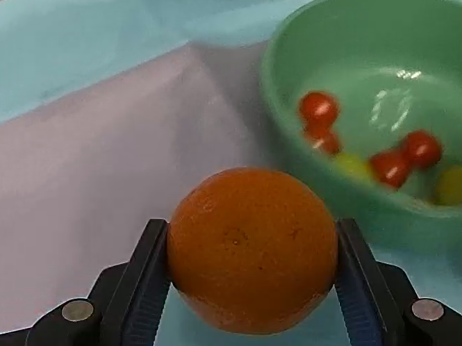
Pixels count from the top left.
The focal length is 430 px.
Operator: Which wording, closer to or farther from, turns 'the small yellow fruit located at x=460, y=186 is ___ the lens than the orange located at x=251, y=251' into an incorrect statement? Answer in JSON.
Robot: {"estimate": "closer to"}
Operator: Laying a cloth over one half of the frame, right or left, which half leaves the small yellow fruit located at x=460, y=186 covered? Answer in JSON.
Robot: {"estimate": "right"}
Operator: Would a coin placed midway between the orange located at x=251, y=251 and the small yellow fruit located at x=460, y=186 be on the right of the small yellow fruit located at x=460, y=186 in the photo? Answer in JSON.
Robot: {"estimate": "no"}
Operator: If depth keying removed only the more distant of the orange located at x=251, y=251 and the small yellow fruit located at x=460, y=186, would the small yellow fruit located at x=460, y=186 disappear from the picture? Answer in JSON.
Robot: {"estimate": "yes"}
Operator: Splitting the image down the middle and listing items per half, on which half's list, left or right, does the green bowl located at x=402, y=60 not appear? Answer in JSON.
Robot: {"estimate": "left"}
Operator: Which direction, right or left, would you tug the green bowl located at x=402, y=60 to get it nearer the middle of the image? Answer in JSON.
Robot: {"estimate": "left"}
